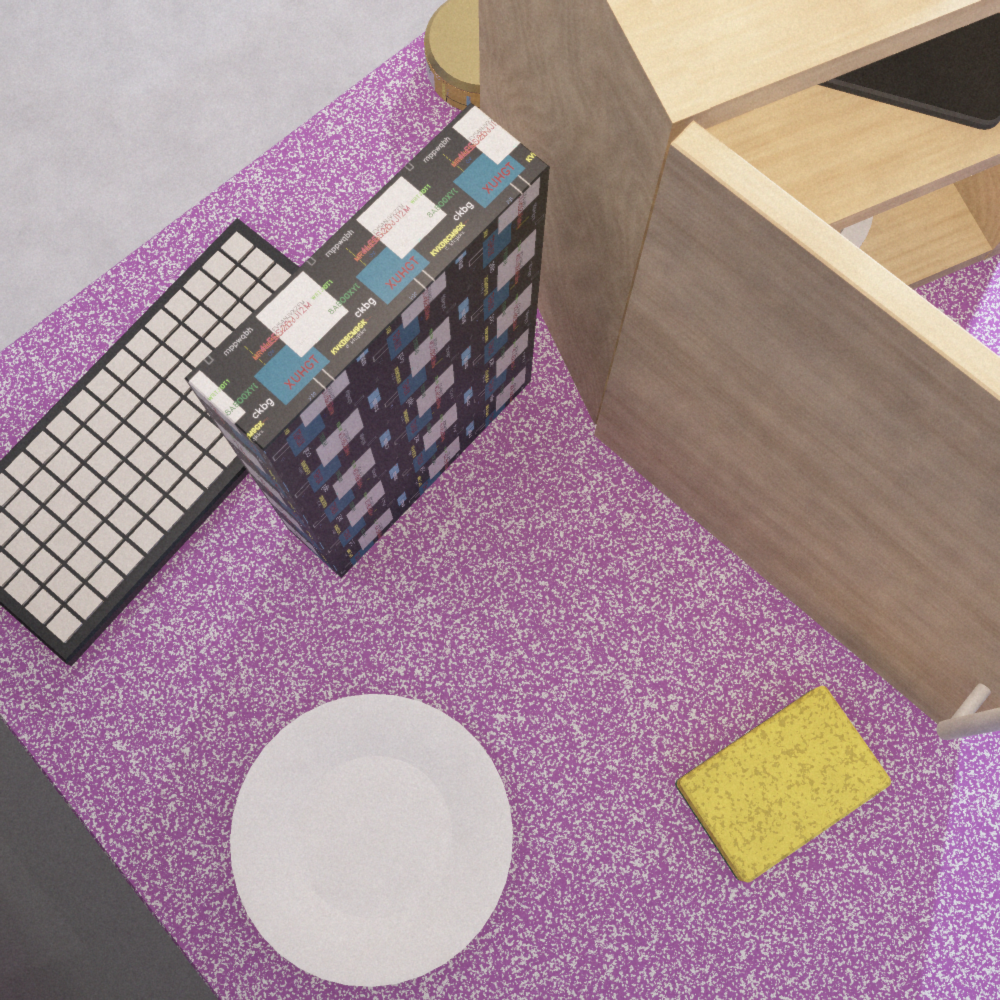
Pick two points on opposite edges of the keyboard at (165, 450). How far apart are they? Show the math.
True span ≈ 13.1 cm
Endpoints: (83, 375), (221, 501)
Span in the image = √((221 - 83)² + (501 - 375)²) = 187 px
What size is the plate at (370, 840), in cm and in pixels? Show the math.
True span ≈ 17.2 cm
Endpoints: (269, 943), (473, 738)
Span in the image = √((473 - 269)² + (943 - 738)²) = 289 px
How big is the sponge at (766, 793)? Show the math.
True span ≈ 11.3 cm
Endpoints: (707, 834), (857, 733)
Span in the image = √((857 - 707)² + (834 - 733)²) = 181 px
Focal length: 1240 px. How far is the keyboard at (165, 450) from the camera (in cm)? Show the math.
Distance from the camera = focal length · true span / span in the image = 1240 · 13.1 / 187 = 86.9 cm
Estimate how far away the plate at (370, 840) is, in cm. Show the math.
Distance from the camera = focal length · true span / span in the image = 1240 · 17.2 / 289 = 73.8 cm
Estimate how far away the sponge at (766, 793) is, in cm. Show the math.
Distance from the camera = focal length · true span / span in the image = 1240 · 11.3 / 181 = 77.4 cm
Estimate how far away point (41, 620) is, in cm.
79.3
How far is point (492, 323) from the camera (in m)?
0.681
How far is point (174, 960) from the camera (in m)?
0.915
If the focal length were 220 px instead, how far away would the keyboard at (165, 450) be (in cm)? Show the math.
Distance from the camera = focal length · true span / span in the image = 220 · 13.1 / 187 = 15.4 cm
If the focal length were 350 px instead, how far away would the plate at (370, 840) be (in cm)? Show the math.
Distance from the camera = focal length · true span / span in the image = 350 · 17.2 / 289 = 20.8 cm
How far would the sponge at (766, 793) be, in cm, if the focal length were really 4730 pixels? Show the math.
Distance from the camera = focal length · true span / span in the image = 4730 · 11.3 / 181 = 295.3 cm
